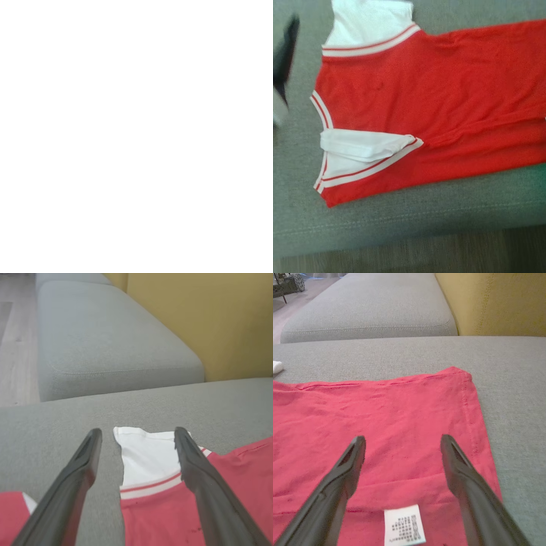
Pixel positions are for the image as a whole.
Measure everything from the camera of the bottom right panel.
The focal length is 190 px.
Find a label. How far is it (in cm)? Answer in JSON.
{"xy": [404, 525], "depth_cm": 13.2}
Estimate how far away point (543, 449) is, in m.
0.18
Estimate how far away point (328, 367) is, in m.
0.29
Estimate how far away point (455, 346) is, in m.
0.33
